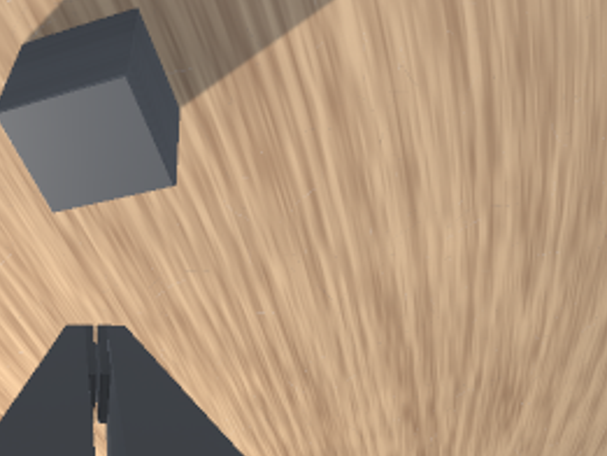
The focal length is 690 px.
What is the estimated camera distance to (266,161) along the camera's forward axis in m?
0.33

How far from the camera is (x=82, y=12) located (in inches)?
10.24

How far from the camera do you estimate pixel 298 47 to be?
0.935ft

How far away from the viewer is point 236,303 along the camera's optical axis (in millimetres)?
397

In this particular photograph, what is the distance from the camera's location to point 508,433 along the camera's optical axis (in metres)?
0.55

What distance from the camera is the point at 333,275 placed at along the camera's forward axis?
387 millimetres

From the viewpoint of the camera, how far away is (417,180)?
344 mm

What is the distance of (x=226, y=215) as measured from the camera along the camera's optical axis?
1.140 ft

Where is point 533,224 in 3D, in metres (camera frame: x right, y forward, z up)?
(0.131, 0.375, 0.001)
